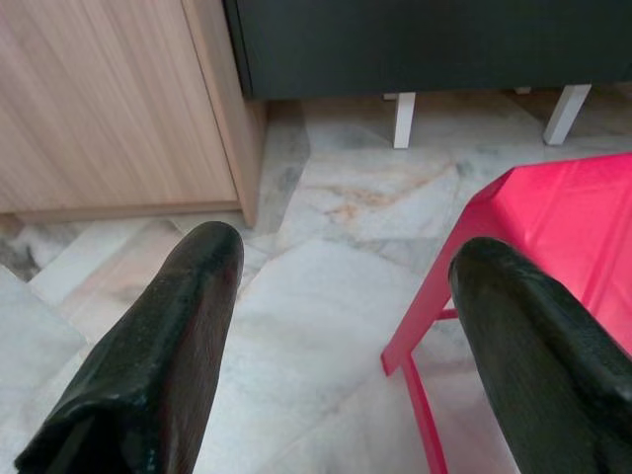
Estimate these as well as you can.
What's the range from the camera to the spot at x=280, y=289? About 79.9 cm.
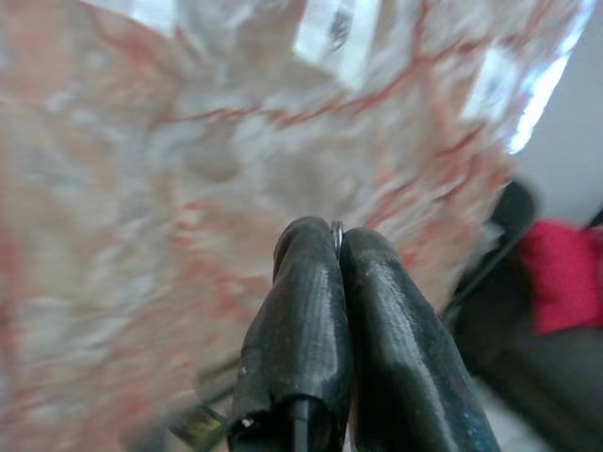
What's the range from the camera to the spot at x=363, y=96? About 43.4 cm.
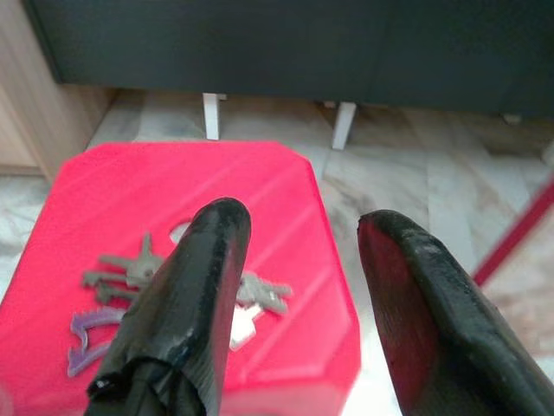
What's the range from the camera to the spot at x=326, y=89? About 87.8 cm.
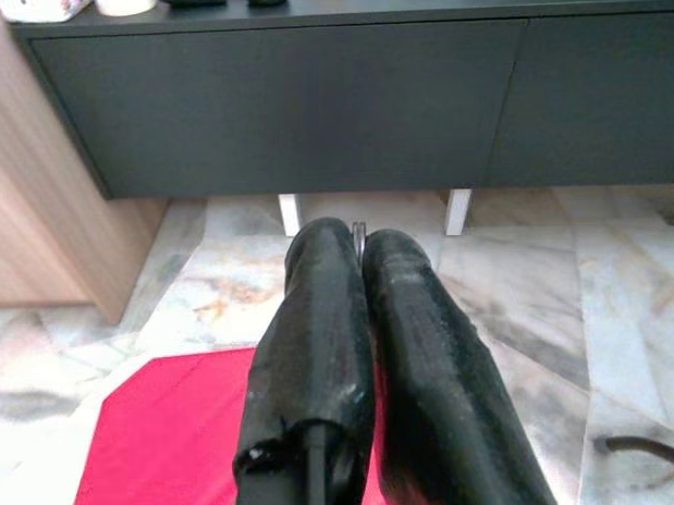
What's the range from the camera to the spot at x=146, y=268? About 107.4 cm.
